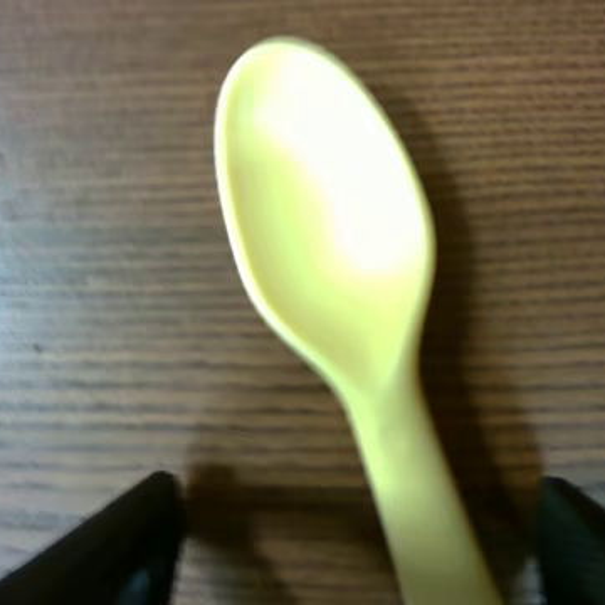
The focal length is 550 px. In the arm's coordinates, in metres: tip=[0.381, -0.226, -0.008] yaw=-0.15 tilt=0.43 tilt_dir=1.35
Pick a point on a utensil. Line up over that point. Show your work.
Utensil: pixel (321, 195)
Spot straight below the gripper: (354, 493)
Error right in the image ≈ -0.006 m
Error up in the image ≈ 0.052 m
Image right, in the arm's axes = (cos(yaw), sin(yaw)) = (cos(-0.15), sin(-0.15)) = (0.989, -0.149)
Image up, in the arm's axes = (-sin(yaw), cos(yaw)) = (0.149, 0.989)
Move = error right × image right + error up × image up = -0.006 × (0.989, -0.149) + 0.052 × (0.149, 0.989) = (0.002, 0.052) m
Goal = tip + move = (0.381, -0.226) + (0.002, 0.052) = (0.383, -0.174) m
Distance to move = √(0.002² + 0.052²) = 0.052 m
Lined up before the move (within 0.02 m)? 0.052 ≥ 0.02, so no
